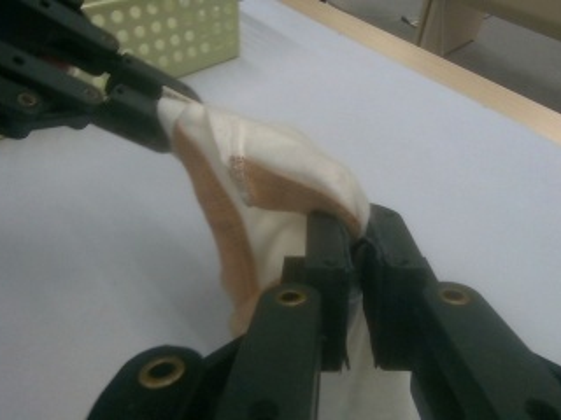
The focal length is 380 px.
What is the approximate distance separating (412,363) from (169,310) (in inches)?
6.79

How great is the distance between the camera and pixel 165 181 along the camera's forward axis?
0.943 ft

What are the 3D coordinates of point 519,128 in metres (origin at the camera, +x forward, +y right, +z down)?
(0.342, 0.228, -0.078)

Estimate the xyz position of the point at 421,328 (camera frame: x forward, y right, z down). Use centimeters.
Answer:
(6.7, 2.6, 2.1)

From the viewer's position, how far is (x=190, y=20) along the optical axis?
35.3 cm

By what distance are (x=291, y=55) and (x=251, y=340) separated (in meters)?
0.411

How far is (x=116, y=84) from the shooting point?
6.67 inches

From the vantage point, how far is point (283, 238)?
0.394 feet

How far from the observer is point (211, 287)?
228mm

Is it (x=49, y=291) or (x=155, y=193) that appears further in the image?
(x=155, y=193)

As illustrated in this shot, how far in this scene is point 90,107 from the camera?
0.514 ft

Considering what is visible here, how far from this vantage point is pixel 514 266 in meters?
0.238

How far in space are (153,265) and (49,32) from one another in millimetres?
132

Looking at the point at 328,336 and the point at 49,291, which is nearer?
the point at 328,336

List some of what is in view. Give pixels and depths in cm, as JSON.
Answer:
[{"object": "cloth", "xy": [269, 186], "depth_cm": 11.6}]

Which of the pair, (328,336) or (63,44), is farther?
(63,44)

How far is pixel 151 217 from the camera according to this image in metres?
0.264

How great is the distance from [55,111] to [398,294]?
0.149 m
